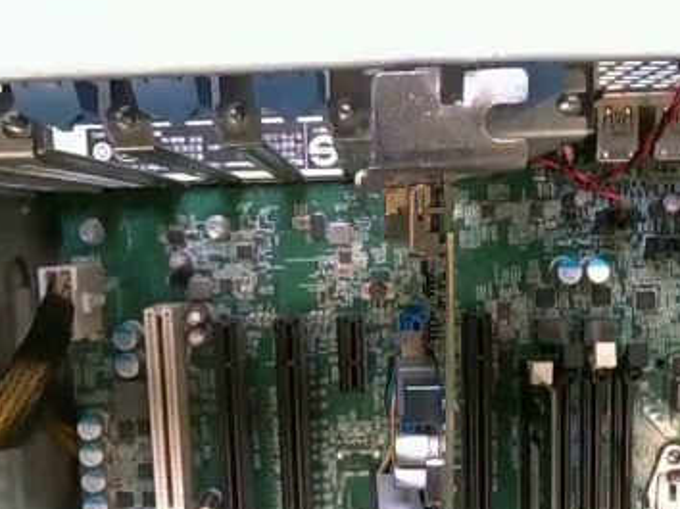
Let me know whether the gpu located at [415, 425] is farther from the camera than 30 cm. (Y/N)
N.
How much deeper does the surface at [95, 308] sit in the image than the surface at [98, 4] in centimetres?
14.6
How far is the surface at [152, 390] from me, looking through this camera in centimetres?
24.2
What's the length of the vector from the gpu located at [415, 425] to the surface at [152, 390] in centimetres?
12.3
